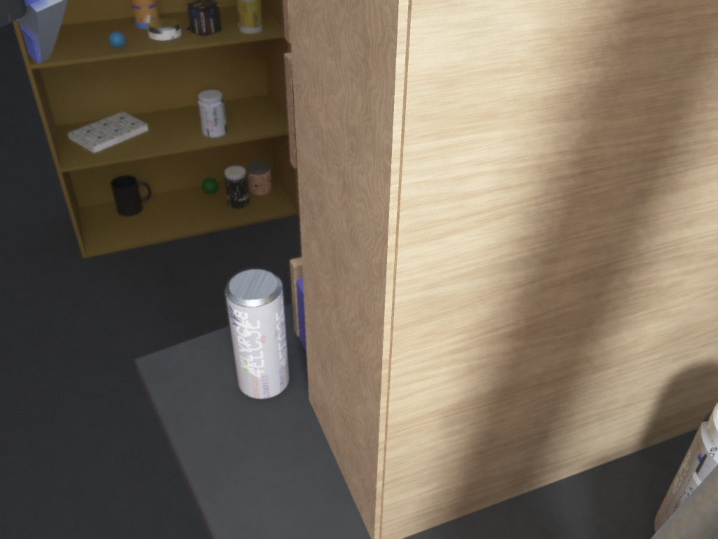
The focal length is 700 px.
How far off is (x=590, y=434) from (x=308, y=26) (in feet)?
1.370

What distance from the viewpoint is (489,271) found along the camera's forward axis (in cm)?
43.4

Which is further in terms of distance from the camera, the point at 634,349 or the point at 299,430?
the point at 299,430

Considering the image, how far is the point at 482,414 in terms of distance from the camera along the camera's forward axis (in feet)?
1.733

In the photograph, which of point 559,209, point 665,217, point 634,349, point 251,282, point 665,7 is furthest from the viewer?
point 251,282

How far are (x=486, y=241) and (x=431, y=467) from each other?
215mm

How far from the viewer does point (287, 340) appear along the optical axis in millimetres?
782

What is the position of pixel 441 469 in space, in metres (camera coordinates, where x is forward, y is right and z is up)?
(0.552, 0.065, -0.158)

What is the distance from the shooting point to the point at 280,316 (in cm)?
66.1

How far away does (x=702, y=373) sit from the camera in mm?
625

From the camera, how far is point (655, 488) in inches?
25.07

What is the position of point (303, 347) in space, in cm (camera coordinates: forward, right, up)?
(76.0, -6.0, -8.5)

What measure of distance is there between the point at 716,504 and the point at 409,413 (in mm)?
286

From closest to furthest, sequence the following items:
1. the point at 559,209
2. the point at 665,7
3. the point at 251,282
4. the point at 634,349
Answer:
the point at 665,7, the point at 559,209, the point at 634,349, the point at 251,282

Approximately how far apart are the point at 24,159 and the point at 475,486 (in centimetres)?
241.8

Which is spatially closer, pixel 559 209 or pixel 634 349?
pixel 559 209

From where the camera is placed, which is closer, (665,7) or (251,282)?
(665,7)

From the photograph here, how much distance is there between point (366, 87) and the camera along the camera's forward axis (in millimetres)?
370

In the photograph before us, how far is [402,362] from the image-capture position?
0.455 m

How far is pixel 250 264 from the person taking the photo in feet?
6.781

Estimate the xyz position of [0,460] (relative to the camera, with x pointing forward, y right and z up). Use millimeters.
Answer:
(1518, -782, -415)

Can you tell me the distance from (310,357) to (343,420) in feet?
0.291

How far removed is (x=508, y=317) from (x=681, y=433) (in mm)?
330
